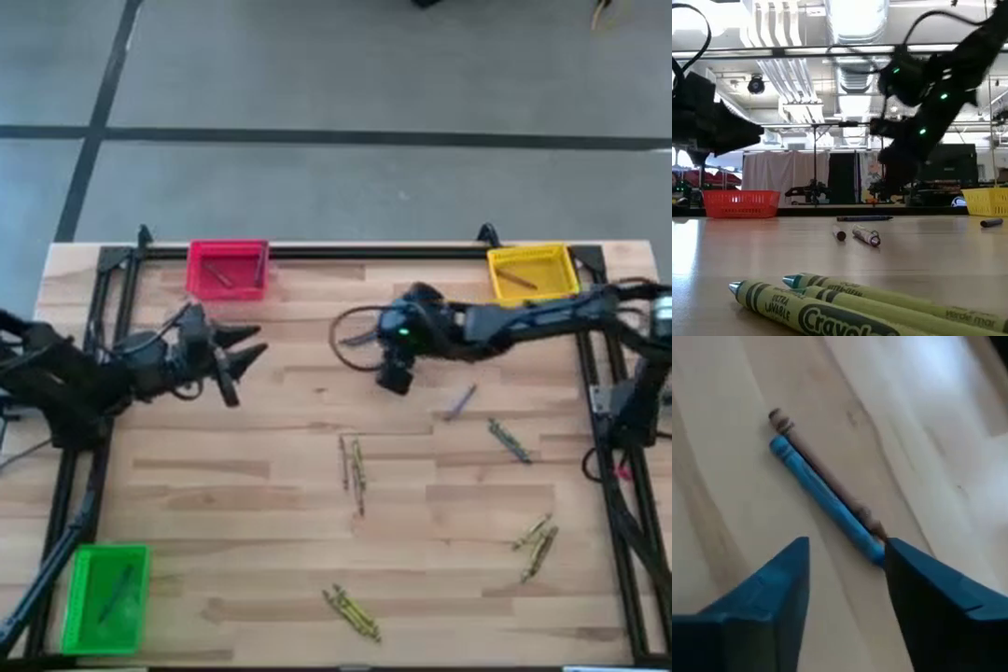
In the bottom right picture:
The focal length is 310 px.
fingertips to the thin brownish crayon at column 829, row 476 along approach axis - 2.3 inches
